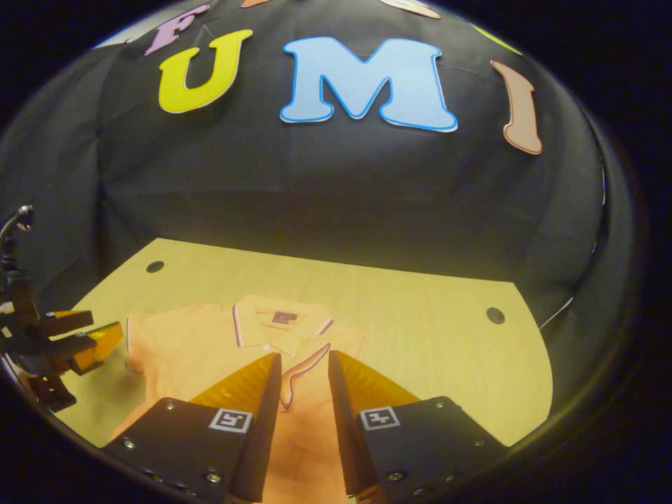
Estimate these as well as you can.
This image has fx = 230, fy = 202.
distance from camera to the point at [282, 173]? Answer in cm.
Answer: 46.5
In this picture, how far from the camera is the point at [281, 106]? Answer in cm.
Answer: 38.6
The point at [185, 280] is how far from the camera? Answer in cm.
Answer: 42.4
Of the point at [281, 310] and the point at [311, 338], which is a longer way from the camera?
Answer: point at [281, 310]
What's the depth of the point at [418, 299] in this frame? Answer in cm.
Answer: 44.5
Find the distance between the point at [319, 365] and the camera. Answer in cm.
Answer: 28.4
